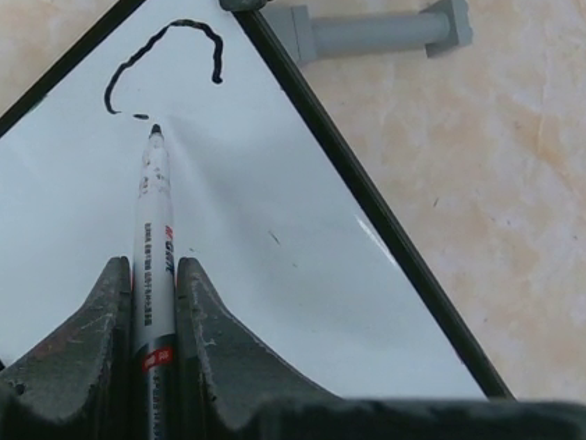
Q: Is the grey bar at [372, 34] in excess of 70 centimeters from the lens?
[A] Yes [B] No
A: B
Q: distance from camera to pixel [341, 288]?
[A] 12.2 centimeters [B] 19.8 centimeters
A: B
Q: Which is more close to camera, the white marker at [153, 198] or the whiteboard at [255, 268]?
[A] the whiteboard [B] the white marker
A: B
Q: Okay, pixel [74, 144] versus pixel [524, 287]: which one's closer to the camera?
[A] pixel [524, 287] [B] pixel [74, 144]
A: B
